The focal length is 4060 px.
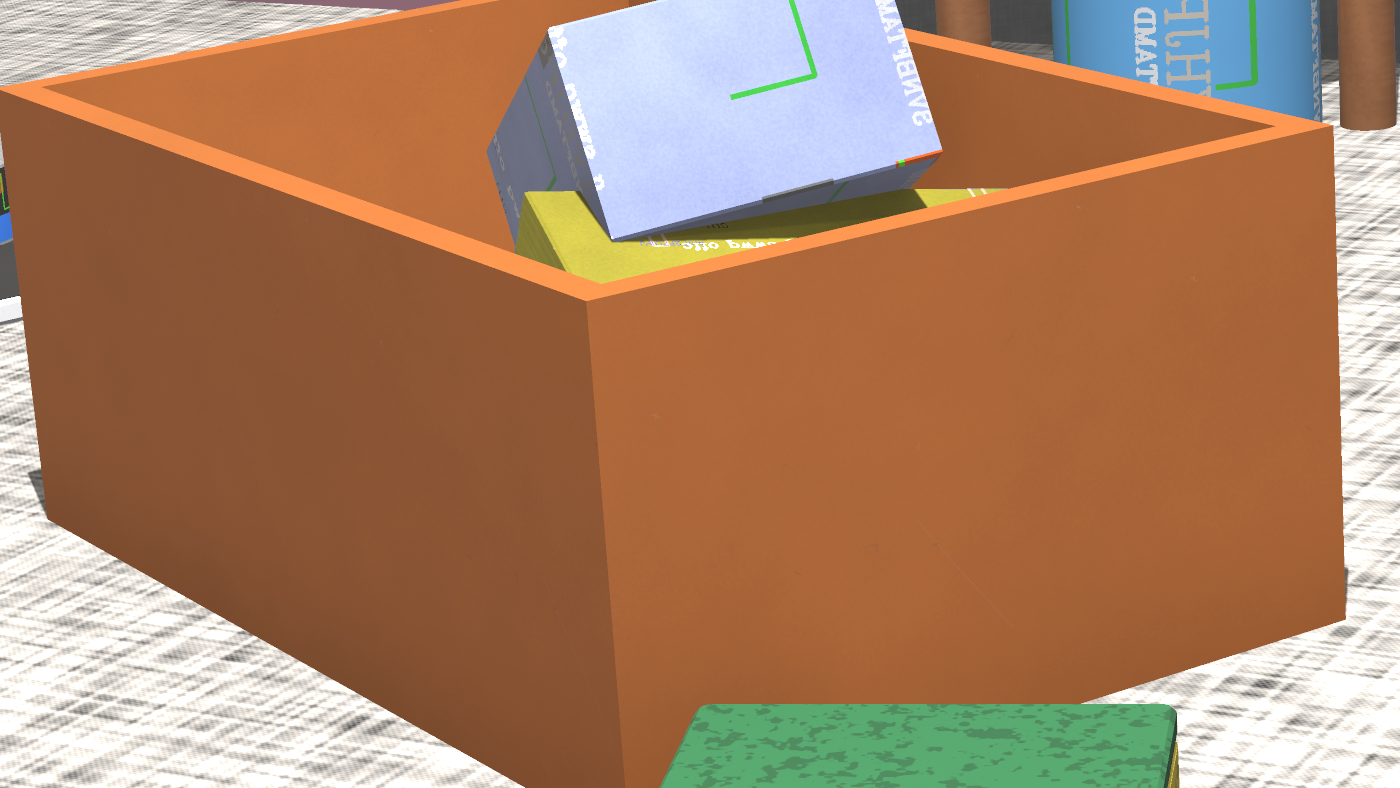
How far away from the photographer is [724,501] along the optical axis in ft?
2.80

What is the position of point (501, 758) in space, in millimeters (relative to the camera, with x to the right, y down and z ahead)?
(-44, 81, 902)

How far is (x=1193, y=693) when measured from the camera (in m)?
0.92

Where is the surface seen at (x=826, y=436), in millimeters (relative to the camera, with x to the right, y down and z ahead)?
(27, 9, 865)

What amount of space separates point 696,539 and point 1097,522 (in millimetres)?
108

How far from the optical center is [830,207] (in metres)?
0.97

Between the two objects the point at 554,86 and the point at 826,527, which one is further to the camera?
the point at 554,86

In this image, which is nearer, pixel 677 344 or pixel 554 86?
pixel 677 344

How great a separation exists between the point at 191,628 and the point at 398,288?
0.15m

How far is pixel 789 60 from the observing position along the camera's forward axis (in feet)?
3.12

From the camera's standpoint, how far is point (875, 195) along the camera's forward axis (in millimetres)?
976

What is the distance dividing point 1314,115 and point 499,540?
0.50m

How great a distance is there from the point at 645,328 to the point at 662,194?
10.9cm

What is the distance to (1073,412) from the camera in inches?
35.47

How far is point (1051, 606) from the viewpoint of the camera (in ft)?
2.98

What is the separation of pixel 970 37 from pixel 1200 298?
562 mm

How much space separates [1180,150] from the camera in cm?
91.2

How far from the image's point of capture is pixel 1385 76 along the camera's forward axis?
1.42 meters

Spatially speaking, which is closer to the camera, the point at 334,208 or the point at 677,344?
the point at 677,344

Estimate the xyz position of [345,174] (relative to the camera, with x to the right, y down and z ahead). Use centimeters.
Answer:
(-9.8, -6.1, 112.1)

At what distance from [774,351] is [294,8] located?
959 mm
